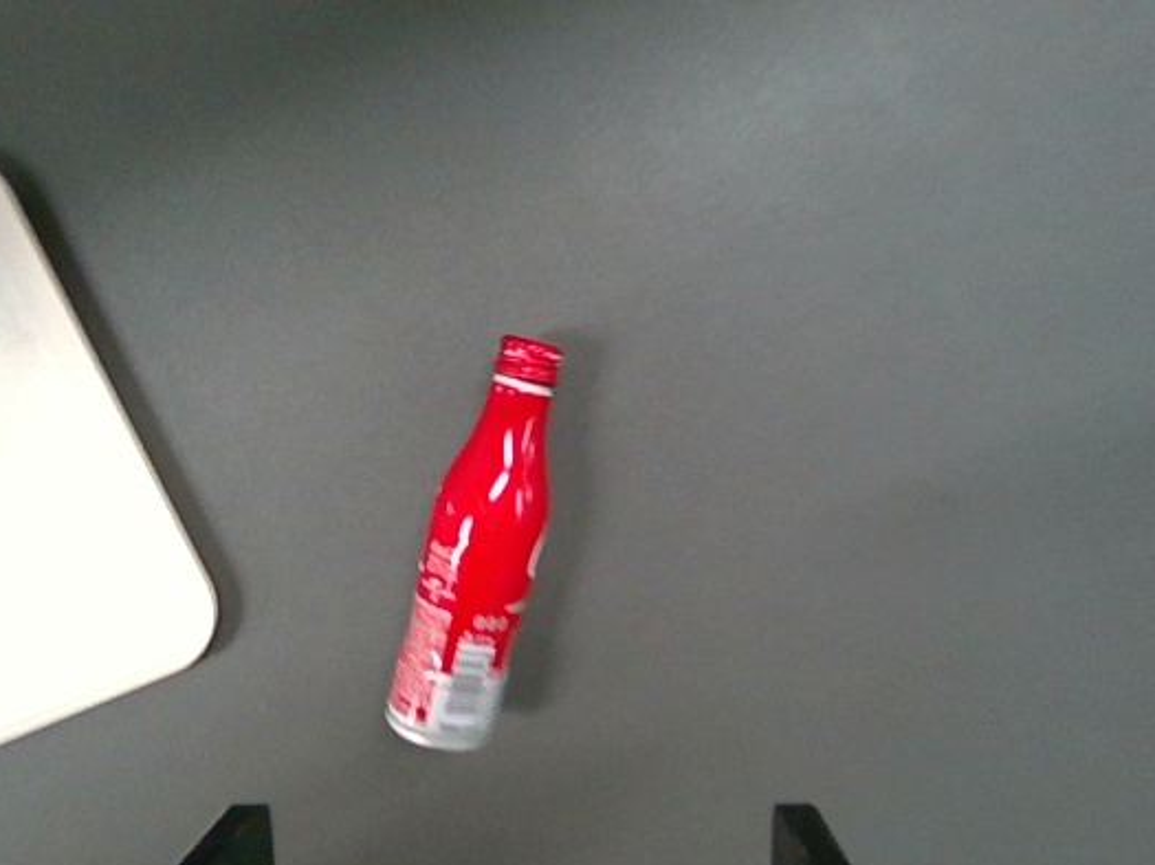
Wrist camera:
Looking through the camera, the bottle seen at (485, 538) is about 368 mm away.
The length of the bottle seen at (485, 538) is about 187 mm.
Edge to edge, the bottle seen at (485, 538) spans 50 mm.
